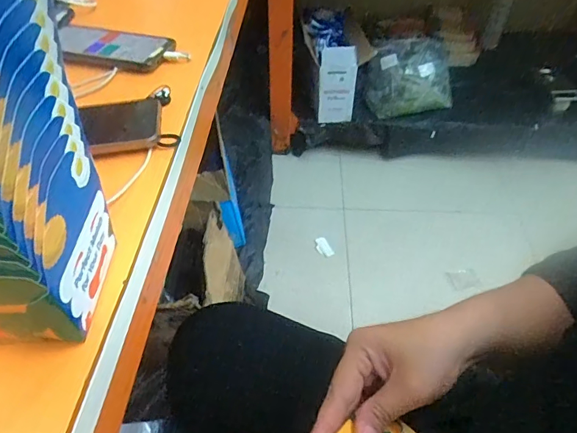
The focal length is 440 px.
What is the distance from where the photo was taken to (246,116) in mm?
1642

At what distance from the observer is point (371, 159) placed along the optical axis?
1629 mm

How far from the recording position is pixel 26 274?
8.99 inches

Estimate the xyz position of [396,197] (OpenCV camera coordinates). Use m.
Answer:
(0.377, -0.065, 1.545)

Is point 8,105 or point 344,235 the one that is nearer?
point 8,105

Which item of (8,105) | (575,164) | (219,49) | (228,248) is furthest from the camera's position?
(575,164)

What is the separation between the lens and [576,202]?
1565mm

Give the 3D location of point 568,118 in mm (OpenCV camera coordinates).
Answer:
(938, -330, 1489)

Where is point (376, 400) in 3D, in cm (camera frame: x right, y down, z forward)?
(6.1, 12.8, 30.9)

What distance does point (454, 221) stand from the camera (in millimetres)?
1525

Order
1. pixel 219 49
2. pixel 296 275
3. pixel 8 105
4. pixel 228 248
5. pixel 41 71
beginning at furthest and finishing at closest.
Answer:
pixel 296 275
pixel 228 248
pixel 219 49
pixel 41 71
pixel 8 105

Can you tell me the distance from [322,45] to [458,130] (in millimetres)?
547

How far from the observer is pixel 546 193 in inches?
61.73

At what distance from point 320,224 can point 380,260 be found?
0.769ft

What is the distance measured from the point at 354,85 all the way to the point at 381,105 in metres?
0.127

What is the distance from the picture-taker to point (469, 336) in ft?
1.059

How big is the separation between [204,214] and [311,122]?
75.7 cm

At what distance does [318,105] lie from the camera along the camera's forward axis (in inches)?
62.74

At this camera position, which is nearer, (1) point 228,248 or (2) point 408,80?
(1) point 228,248

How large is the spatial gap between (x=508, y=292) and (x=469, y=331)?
2.64 inches

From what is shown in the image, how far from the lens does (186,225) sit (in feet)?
3.455

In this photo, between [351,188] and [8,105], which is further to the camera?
[351,188]

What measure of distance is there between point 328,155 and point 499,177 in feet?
1.989
